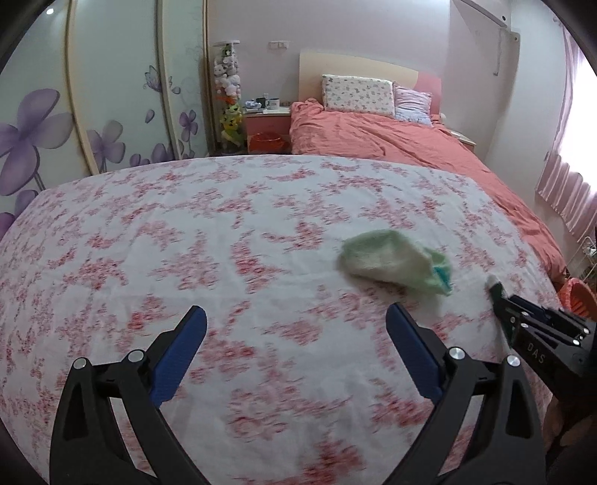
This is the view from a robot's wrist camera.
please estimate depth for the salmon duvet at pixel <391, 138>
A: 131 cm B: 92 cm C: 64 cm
A
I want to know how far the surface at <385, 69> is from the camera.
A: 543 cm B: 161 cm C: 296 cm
B
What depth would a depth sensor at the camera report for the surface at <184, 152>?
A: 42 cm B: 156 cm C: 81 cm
B
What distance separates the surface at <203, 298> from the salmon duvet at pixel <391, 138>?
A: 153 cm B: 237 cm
A
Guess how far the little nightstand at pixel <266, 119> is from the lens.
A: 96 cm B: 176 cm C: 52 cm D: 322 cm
B
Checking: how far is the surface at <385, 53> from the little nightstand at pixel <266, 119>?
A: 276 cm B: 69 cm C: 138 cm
C
